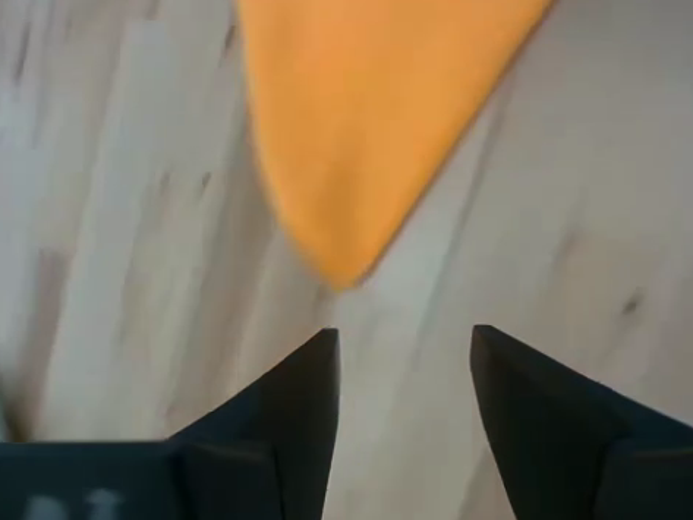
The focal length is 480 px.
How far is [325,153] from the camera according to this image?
0.722 ft

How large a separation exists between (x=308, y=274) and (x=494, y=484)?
5.11 inches

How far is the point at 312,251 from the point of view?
0.217 meters

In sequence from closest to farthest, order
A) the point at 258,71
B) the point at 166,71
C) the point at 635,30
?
the point at 635,30 → the point at 258,71 → the point at 166,71

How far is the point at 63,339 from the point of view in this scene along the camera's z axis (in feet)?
0.991

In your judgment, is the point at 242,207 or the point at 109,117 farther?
the point at 109,117

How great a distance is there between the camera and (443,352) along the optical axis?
0.216m

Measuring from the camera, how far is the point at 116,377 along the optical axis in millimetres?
287

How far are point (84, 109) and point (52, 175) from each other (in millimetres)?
48

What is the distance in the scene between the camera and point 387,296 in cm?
22.5

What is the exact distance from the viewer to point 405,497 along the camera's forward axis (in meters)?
0.223

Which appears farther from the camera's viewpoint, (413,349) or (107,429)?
(107,429)

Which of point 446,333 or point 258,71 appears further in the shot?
point 258,71

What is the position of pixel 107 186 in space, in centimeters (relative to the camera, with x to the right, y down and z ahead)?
(-14.3, -4.4, 28.7)

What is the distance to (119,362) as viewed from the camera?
285mm

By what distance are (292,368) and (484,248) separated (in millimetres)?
147

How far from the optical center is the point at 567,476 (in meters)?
0.064

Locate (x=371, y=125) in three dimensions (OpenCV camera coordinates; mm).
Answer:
(12, -63, 221)

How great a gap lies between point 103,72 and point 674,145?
0.301 meters

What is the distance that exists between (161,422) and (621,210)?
0.261 metres

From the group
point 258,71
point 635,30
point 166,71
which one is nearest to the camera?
point 635,30

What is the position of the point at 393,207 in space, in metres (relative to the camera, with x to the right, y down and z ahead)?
(0.022, -0.024, 0.221)

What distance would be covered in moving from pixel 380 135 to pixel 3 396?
0.307m
